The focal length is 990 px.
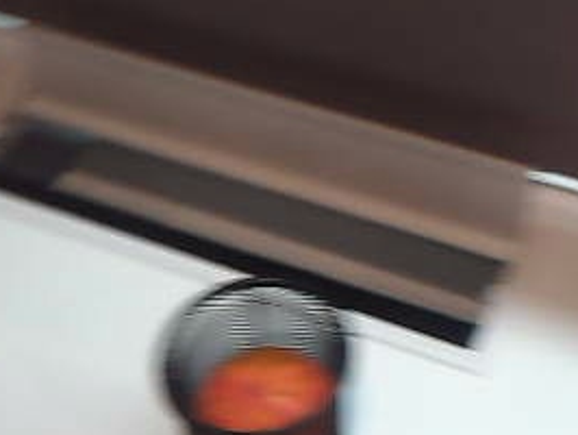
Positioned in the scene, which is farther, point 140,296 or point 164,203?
point 164,203

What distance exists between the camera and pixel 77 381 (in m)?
0.57

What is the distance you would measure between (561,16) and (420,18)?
8.5cm

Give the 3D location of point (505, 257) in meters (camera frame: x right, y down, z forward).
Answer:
(0.135, 0.025, 0.606)

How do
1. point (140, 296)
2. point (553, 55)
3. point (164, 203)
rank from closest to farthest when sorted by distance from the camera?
point (553, 55) < point (140, 296) < point (164, 203)

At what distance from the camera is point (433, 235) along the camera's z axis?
0.62 metres

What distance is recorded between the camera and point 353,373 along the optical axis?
55.8cm

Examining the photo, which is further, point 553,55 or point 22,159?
point 22,159

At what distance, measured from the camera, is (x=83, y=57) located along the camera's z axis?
687mm

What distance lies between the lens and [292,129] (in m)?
0.65

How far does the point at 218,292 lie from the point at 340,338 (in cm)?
6.3

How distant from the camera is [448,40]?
0.58 meters

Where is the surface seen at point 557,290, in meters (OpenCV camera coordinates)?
(0.162, 0.044, 0.587)

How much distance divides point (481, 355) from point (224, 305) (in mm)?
166

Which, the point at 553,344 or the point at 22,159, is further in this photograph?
the point at 22,159

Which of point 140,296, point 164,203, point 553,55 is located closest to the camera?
point 553,55

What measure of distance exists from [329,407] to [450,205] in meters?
0.21

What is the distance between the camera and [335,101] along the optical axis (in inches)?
26.09

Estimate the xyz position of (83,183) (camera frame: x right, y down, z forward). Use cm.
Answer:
(-13.6, -2.2, 67.2)

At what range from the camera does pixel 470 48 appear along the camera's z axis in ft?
1.89

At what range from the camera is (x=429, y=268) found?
605 mm

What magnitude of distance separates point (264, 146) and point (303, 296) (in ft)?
0.69

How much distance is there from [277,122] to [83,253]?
148 millimetres
